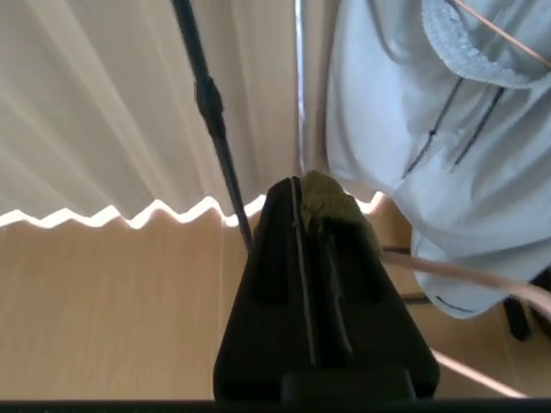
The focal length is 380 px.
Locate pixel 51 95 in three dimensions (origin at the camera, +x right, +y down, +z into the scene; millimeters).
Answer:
(-450, -223, 744)

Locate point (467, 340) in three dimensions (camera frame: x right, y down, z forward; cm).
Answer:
(53.3, 37.1, 103.4)

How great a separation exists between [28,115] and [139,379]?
29.83 inches

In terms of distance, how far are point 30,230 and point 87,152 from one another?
585 mm

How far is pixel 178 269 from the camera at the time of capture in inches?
47.22

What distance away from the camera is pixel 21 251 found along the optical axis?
4.140 feet

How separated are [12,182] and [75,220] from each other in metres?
0.295

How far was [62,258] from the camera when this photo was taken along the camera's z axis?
4.072 ft

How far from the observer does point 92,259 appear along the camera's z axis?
1231mm

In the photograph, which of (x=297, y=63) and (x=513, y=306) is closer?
(x=297, y=63)

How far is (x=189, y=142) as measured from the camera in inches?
36.00

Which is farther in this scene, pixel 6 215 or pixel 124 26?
pixel 6 215

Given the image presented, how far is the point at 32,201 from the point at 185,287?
53.5 centimetres

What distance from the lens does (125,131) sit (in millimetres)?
855

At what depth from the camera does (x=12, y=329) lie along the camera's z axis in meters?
1.153

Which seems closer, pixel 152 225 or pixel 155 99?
pixel 155 99

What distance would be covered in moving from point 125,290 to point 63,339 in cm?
22.5

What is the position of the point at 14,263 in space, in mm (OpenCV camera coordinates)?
(-878, 191, 1246)

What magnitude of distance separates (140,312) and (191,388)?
10.80 inches

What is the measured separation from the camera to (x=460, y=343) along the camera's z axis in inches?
40.56

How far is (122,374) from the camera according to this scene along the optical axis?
3.529 feet
